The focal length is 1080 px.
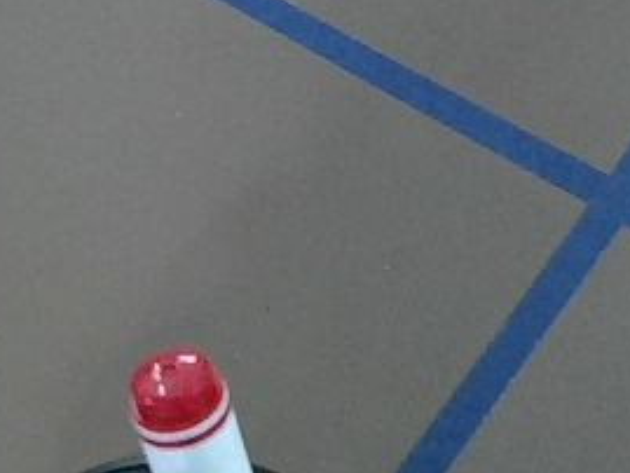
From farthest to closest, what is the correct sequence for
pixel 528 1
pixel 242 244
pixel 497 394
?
pixel 528 1 → pixel 242 244 → pixel 497 394

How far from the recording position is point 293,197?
31.3 cm

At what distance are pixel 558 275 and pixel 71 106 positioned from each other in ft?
0.498

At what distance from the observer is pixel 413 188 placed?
311mm

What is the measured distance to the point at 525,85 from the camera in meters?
0.319

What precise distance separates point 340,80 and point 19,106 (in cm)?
10.0

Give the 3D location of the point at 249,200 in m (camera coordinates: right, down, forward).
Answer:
(-0.019, -0.011, 0.314)

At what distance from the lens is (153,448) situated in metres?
0.160

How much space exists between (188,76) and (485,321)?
0.116m

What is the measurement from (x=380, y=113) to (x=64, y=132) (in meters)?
0.096

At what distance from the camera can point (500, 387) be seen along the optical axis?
11.36 inches

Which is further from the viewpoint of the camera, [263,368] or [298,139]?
[298,139]

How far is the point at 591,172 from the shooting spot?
1.010 feet

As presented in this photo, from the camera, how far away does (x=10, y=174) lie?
0.324 m

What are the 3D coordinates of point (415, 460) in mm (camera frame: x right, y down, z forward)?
(25, 57, 283)

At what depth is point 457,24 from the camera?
329mm

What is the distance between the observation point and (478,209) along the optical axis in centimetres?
30.7

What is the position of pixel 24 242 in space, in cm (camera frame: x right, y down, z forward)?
(-8.6, 0.2, 31.5)

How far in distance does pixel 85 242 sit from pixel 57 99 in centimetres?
5.0

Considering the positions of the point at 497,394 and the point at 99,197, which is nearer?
the point at 497,394

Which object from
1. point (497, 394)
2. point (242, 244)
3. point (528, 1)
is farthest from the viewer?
point (528, 1)

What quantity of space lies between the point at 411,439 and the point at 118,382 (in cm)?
8.1

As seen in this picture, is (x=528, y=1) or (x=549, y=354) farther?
(x=528, y=1)
